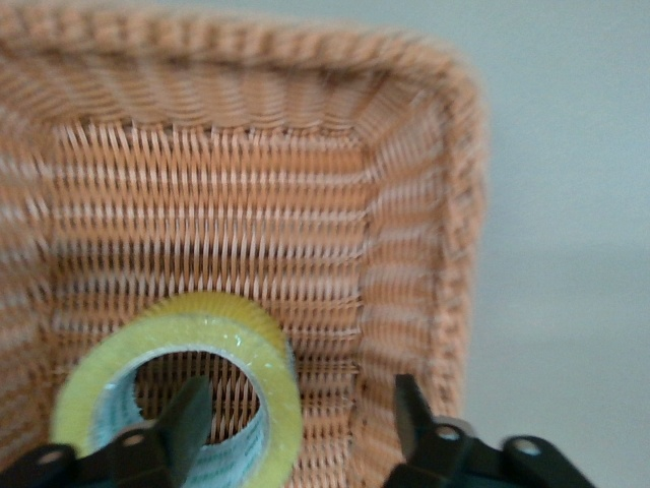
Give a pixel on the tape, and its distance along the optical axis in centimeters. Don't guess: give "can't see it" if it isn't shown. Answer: (x=219, y=314), 17.6 cm
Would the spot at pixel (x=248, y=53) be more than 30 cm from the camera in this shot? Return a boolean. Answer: False
